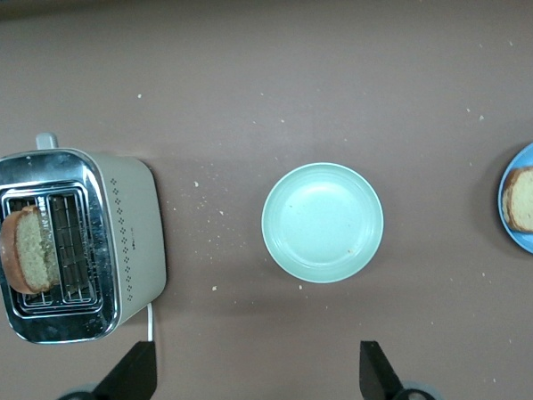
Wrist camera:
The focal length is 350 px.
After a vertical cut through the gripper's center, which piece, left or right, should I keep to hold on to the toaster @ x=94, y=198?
Left.
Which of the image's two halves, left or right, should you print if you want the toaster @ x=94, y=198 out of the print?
Right.
